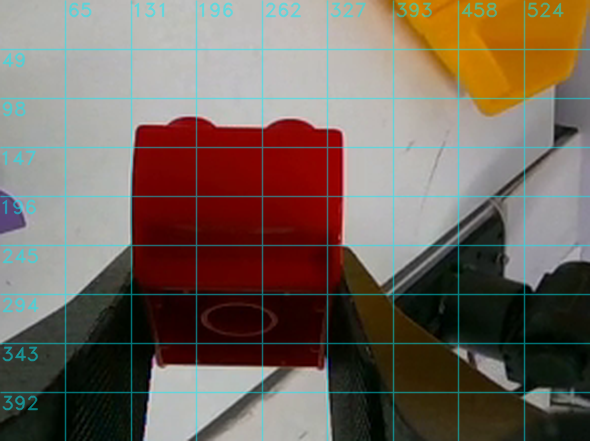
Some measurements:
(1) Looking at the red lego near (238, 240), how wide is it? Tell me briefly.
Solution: That'd be about 3.1 centimeters.
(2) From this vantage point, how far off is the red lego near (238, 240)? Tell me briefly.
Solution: I'd estimate 11.6 centimeters.
